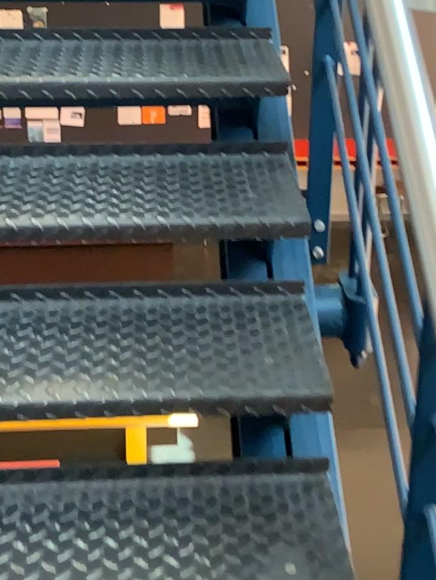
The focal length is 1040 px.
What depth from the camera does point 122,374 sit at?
5.51ft

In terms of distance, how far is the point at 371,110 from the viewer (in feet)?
5.24

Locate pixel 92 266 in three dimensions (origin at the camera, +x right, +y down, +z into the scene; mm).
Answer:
(-222, -41, 1846)

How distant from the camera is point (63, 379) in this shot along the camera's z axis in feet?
5.46

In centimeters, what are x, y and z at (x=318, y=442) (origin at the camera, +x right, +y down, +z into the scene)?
(16, 25, 176)

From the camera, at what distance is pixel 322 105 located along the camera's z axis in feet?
6.09

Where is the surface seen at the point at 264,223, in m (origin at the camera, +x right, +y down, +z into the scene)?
(0.08, -0.12, 1.86)

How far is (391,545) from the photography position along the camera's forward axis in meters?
1.53

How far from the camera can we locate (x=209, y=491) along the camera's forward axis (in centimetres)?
168

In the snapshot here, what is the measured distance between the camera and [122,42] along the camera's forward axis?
2.13 m

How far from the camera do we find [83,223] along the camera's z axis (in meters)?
1.80

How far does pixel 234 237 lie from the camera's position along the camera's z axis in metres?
1.90
